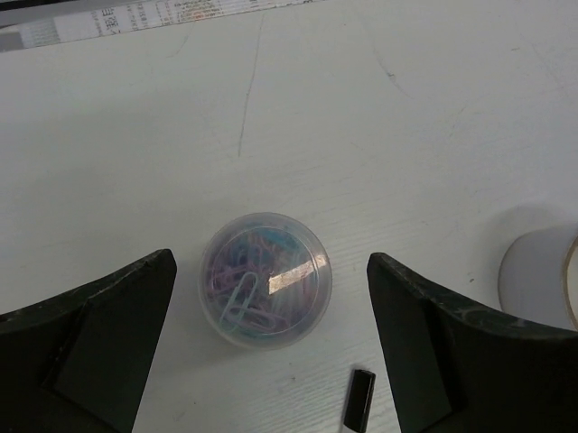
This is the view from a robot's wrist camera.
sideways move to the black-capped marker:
right by 1.8 inches
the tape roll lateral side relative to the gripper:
right
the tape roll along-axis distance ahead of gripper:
0.8 inches
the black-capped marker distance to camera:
7.5 inches
